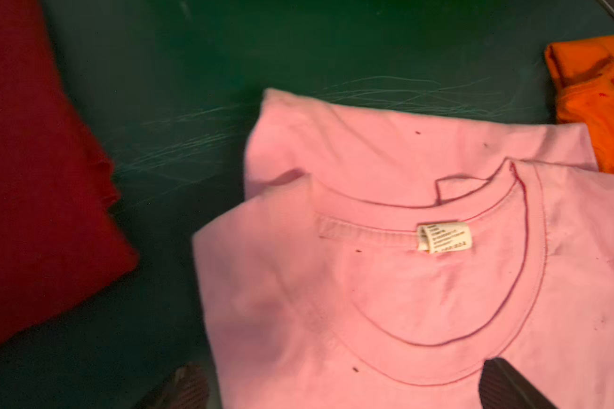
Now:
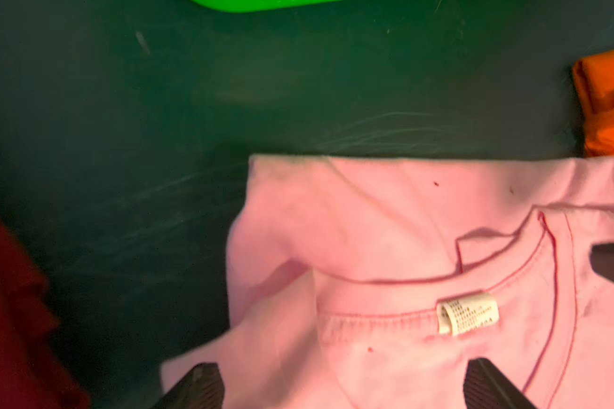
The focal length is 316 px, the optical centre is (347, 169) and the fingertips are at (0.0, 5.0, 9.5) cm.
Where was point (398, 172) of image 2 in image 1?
[384, 120]
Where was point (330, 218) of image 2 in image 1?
[328, 144]
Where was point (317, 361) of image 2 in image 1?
[313, 249]
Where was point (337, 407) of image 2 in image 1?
[330, 290]
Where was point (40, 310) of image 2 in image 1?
[109, 183]
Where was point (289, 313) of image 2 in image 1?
[291, 201]
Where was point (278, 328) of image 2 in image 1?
[282, 210]
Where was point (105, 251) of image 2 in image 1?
[153, 156]
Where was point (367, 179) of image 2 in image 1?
[358, 122]
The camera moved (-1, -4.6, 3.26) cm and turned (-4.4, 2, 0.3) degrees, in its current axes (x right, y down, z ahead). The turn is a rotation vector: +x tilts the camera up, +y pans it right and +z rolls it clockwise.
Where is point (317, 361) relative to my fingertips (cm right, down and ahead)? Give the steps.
Match in image 1: (313, 249)
Lens distortion: small
With the camera's turn undone = (313, 249) rotated by (4.4, -2, -0.3) degrees = (303, 224)
Disparity in y = 224 − 361 = -137 px
Pixels from centre = 224 − 169 = 55 px
Depth = (focal length × move down − pixels from centre × move ahead) / disparity = (316 × (-4.6) − 55 × 3.26) / (-137) = (-1453.6 − 179.3) / (-137) = -1632.9 / (-137) = 11.9 cm
Right of the camera ≈ -1.1 cm
Down from the camera ≈ 6.8 cm
From the fingertips = (right, down, depth) − fingertips = (-1.1, 6.8, 11.9) − (0.0, 5.0, 9.5) = (-1.1, 1.8, 2.4) cm
Between the fingers? no
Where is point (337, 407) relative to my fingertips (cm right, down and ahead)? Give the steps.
Match in image 1: (330, 290)
Lens distortion: small
With the camera's turn undone = (330, 290) rotated by (4.4, -2, -0.3) degrees = (320, 263)
Disparity in y = 263 − 407 = -144 px
Pixels from centre = 263 − 169 = 94 px
Depth = (focal length × move down − pixels from centre × move ahead) / disparity = (316 × (-4.6) − 94 × 3.26) / (-144) = (-1453.6 − 306.44) / (-144) = -1760.04 / (-144) = 12.2 cm
Right of the camera ≈ -0.4 cm
Down from the camera ≈ 8.6 cm
From the fingertips = (right, down, depth) − fingertips = (-0.4, 8.6, 12.2) − (0.0, 5.0, 9.5) = (-0.4, 3.6, 2.7) cm
Between the fingers? no
